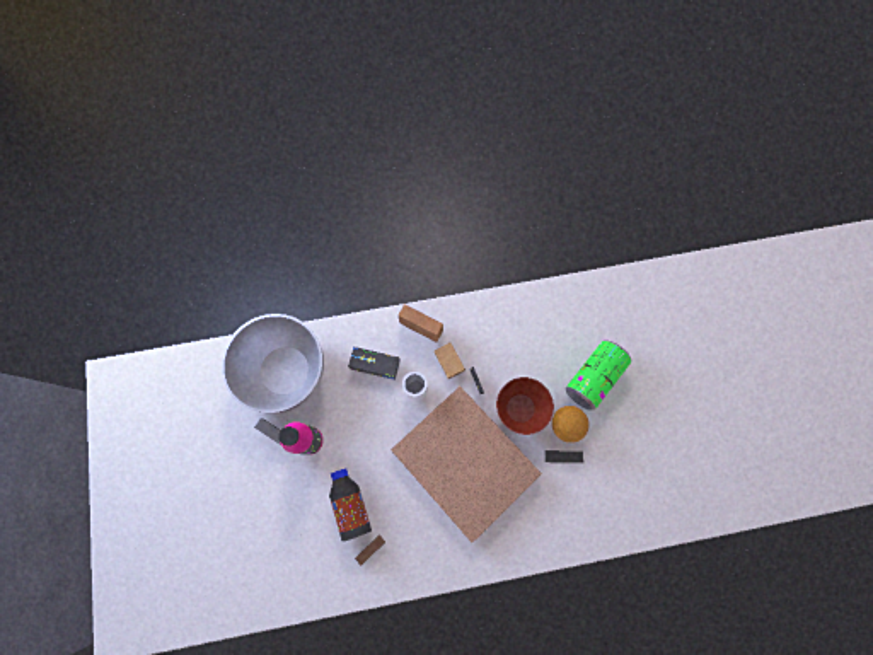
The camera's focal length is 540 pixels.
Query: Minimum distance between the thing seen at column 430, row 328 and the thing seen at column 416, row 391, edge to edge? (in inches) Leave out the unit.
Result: 3.1
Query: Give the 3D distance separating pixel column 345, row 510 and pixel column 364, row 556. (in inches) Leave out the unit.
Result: 3.7
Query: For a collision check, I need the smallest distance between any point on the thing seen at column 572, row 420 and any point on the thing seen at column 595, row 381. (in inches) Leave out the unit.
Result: 0.5
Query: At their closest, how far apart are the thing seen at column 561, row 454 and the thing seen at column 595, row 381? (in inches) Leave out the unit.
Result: 3.0
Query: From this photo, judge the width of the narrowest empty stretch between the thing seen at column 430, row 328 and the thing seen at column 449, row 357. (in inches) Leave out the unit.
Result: 0.6
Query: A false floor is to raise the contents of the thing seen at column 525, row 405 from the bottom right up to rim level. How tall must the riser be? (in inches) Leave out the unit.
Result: 1.9
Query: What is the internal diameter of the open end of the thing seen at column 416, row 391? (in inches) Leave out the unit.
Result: 1.4
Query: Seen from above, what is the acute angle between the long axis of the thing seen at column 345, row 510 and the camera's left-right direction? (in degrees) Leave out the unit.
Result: 71
